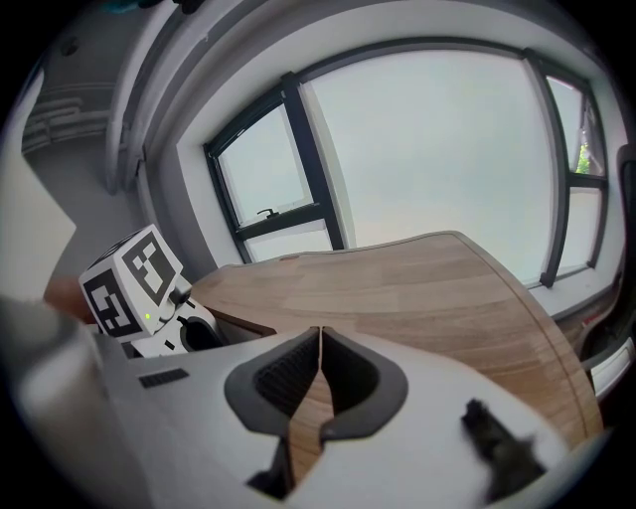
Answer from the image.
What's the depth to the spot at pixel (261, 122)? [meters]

0.815

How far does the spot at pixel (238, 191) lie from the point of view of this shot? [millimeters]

1136

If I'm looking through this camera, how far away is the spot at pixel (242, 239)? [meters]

1.288

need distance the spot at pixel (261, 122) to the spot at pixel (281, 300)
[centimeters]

117.4

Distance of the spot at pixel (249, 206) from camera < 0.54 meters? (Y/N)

N.

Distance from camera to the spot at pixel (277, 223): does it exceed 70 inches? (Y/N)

N.

